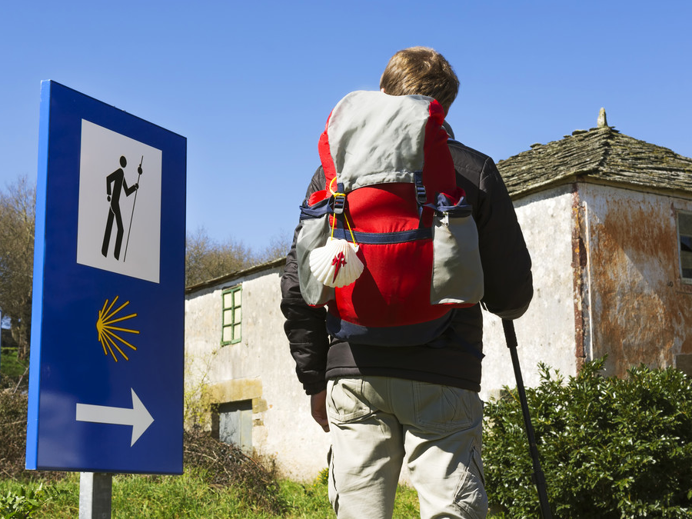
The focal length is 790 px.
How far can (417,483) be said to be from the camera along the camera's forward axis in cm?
216

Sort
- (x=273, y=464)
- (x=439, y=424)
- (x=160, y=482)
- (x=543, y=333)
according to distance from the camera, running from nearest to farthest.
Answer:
(x=439, y=424) < (x=160, y=482) < (x=543, y=333) < (x=273, y=464)

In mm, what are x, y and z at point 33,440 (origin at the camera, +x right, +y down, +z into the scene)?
(-1120, 650, 2783)

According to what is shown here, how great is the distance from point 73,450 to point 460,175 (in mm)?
1776

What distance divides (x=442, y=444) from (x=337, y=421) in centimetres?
32

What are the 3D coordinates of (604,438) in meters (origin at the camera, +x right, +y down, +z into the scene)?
(2.54, 1.76, 7.79)

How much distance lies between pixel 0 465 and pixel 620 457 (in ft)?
21.2

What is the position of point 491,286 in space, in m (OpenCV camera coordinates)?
(0.44, 0.08, 2.37)

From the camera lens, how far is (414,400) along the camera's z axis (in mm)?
2159

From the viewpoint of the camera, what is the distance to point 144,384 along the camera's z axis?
10.9ft

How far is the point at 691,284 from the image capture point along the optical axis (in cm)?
1119

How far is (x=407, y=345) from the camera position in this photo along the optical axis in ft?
7.09

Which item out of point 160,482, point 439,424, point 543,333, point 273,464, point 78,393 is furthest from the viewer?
point 273,464

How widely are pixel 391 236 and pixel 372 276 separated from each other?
12cm

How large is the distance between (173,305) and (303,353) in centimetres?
119

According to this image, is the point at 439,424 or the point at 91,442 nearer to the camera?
the point at 439,424

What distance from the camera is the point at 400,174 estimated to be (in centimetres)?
214

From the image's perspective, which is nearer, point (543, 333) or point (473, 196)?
point (473, 196)

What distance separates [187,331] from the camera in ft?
60.1

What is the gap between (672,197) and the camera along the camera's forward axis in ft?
37.4

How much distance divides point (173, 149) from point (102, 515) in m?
1.66

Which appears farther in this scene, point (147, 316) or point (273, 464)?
point (273, 464)

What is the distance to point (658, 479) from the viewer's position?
7636 millimetres
